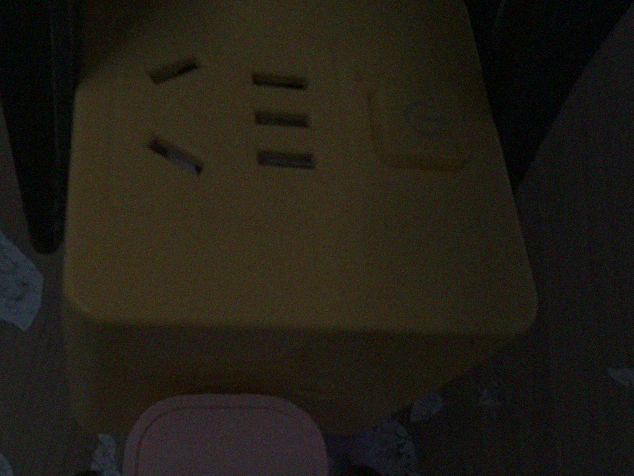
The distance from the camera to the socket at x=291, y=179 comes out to 8.9 centimetres.
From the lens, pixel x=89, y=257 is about 7.6 centimetres away.
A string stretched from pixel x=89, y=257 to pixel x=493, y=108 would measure 6.3 centimetres.
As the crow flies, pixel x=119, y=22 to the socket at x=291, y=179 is 3.2 centimetres.
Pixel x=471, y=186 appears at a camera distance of 9.7 centimetres.
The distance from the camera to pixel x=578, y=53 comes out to 10.1 centimetres.
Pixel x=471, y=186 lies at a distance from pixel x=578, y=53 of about 2.4 centimetres.
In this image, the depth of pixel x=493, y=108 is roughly 10.7 centimetres.
